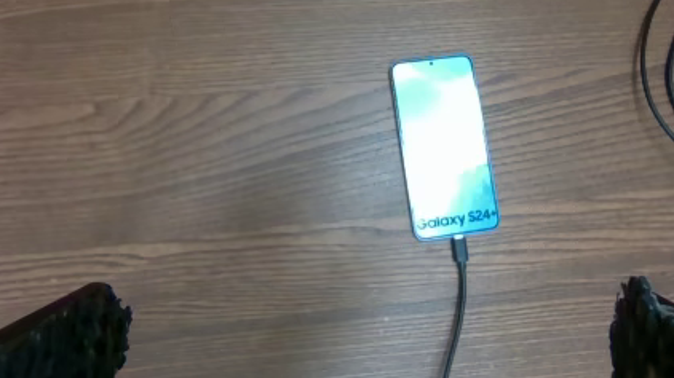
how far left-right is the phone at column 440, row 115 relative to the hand right by 2.2 inches
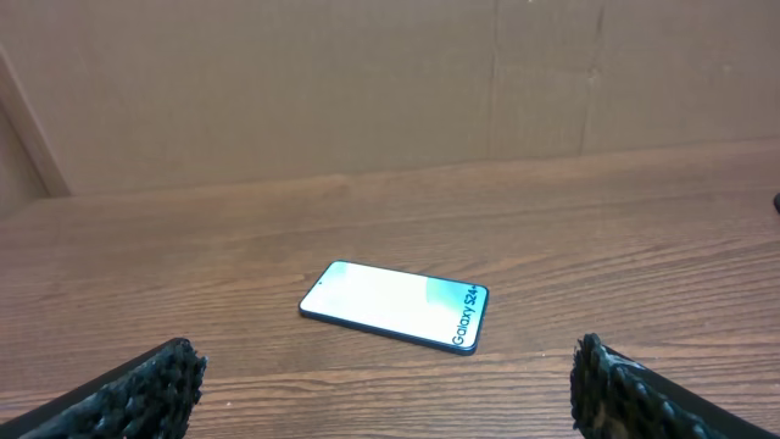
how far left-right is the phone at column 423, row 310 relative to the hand right by 1.1 inches
